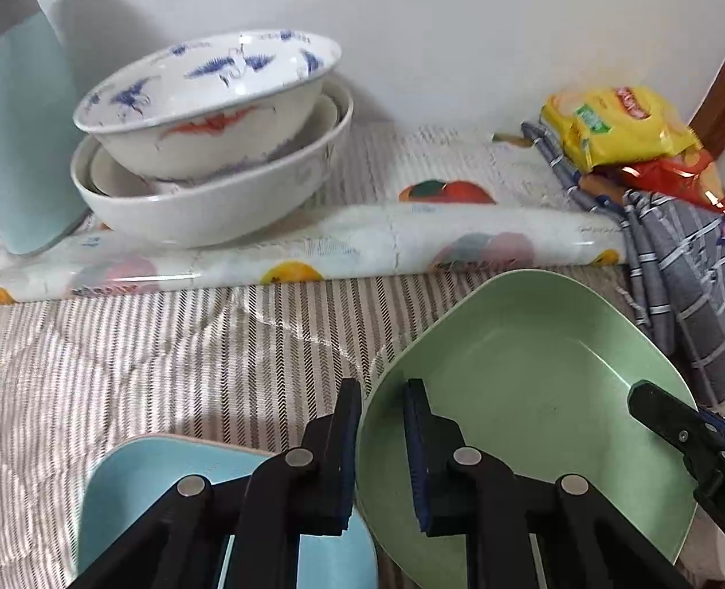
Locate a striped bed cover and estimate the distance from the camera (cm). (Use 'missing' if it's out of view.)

<117, 360>, 17.8 centimeters

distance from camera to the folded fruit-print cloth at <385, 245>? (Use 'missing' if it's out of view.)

It's about 21.1 centimeters away.

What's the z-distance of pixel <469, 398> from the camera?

The camera is 14.4 centimeters from pixel <469, 398>.

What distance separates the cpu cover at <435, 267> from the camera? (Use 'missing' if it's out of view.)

missing

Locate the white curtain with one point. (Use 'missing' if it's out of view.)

missing

